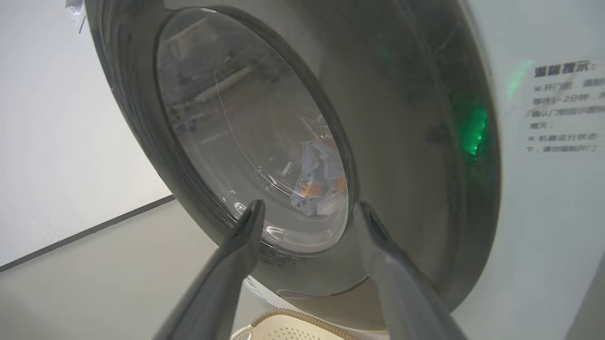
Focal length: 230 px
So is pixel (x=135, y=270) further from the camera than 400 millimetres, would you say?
Yes.
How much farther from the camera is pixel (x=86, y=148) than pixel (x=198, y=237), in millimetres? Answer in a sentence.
The gap is 299 millimetres.
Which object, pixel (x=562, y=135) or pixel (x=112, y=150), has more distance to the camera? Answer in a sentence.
Pixel (x=112, y=150) is the more distant one.
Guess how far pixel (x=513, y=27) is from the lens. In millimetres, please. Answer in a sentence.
The camera is 84 millimetres from pixel (x=513, y=27).
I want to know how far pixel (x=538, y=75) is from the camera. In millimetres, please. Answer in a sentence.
Pixel (x=538, y=75) sits about 86 millimetres away.
